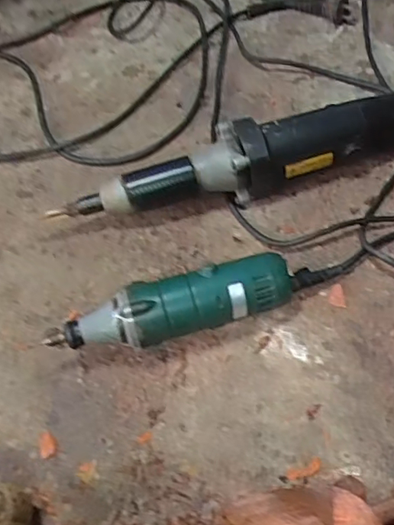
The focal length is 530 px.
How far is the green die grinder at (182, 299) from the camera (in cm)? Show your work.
Opposite edges: (42, 342), (291, 280)
Physical size ≈ 22.4 cm
Size in the image = √((291 − 42)² + (342 − 280)²) = 257 px
Distance = focal length × physical size ÷ size in the image = 530 × 22.4 ÷ 257 = 46.2 cm
